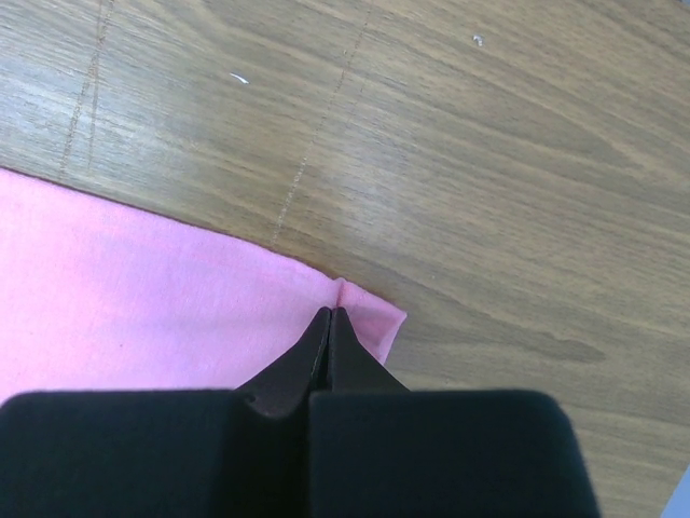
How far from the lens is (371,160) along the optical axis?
0.14 metres

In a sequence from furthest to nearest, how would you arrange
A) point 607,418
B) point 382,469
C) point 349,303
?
point 607,418, point 349,303, point 382,469

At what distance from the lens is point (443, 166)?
14.8 cm

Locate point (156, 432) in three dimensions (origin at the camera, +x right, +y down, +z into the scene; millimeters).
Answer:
(-15, 13, 32)

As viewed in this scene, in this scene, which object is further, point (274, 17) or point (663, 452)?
point (663, 452)

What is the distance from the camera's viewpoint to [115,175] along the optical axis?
0.13 m

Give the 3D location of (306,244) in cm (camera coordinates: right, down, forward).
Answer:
(-1.4, -0.6, 14.7)

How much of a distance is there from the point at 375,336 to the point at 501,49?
108mm

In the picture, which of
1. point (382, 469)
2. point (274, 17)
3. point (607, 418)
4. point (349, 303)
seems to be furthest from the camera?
point (607, 418)

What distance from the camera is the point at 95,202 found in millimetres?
134

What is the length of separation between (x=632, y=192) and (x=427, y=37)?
97mm

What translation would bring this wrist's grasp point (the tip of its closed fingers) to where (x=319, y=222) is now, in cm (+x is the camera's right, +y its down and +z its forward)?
(-0.4, -3.3, -0.3)

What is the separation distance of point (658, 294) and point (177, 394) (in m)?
0.20

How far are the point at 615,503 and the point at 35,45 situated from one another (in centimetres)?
28.6

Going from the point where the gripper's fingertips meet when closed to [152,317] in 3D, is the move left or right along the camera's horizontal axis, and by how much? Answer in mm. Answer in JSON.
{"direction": "left", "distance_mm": 62}

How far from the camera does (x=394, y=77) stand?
0.455 ft

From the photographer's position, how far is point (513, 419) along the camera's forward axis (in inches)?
1.29

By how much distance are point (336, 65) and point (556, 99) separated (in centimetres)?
7.8

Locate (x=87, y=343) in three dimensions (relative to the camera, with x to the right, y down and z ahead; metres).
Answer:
(-0.090, 0.028, 0.146)

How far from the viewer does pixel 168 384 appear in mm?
154

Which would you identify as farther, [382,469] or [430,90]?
[430,90]

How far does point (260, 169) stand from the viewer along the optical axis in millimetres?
140

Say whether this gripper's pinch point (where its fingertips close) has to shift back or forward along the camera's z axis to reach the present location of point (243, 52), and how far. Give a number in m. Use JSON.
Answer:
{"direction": "back", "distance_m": 0.018}

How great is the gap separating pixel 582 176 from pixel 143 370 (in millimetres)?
175

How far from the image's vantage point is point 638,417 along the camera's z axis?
186 mm

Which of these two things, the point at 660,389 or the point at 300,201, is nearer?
the point at 300,201

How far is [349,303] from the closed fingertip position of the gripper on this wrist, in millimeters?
8
